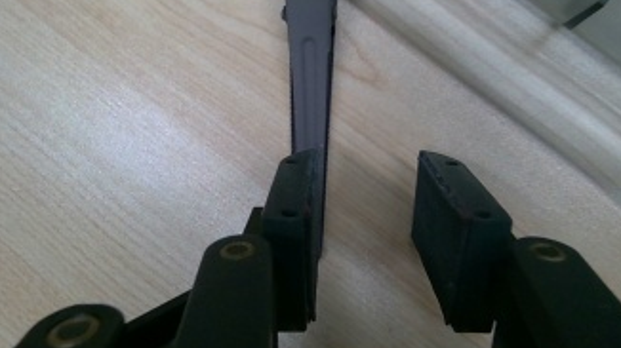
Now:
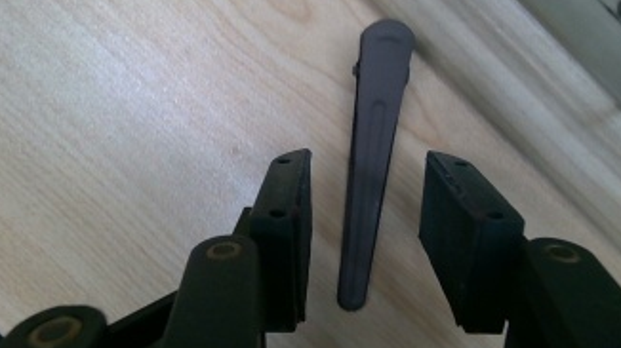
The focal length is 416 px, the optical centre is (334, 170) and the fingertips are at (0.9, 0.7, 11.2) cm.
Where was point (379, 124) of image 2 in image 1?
[312, 61]
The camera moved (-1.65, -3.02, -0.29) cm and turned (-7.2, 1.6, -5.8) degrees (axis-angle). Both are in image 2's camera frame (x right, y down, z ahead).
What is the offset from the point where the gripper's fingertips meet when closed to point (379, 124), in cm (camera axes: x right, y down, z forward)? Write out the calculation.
Match in image 1: (312, 61)
Lens distortion: small
Corrected for the turn = (312, 61) rotated by (7.2, -1.6, 5.8) degrees = (314, 0)
Parallax in y = 0 - 124 = -124 px
Pixels from centre = 0 - 170 = -170 px
Depth = (focal length · move down - pixels from centre · move ahead) / parallax = (416 · (-3.02) - (-170) · (-0.29)) / (-124) = (-1256.32 - 49.3) / (-124) = -1305.62 / (-124) = 10.5 cm
Right of the camera = (x - centre x) · depth / focal length = (379 - 334) · 10.5 / 416 = 1.1 cm
Down from the camera = (y - centre y) · depth / focal length = (124 - 170) · 10.5 / 416 = -1.2 cm
From the fingertips = (right, down, depth) - fingertips = (1.1, -1.2, 10.5) - (0.9, 0.7, 11.2) = (0.2, -1.9, -0.7) cm
Between the fingers? no
